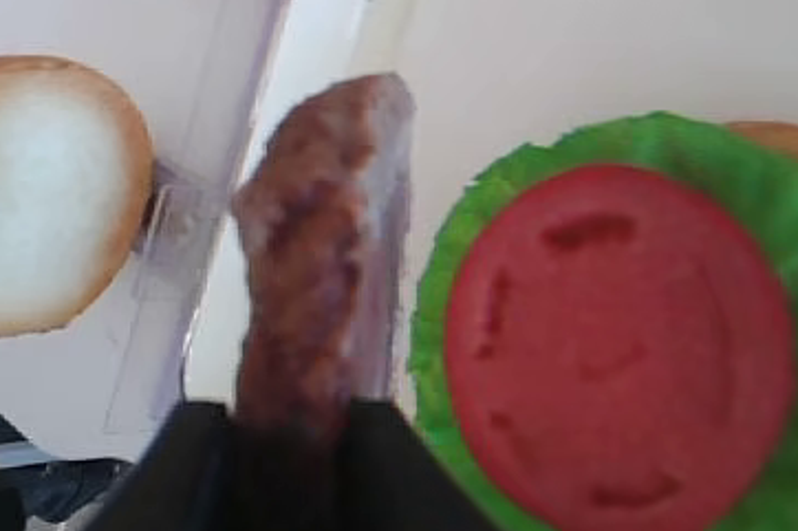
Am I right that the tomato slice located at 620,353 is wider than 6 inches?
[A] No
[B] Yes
[A]
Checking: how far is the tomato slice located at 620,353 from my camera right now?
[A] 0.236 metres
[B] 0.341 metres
[A]
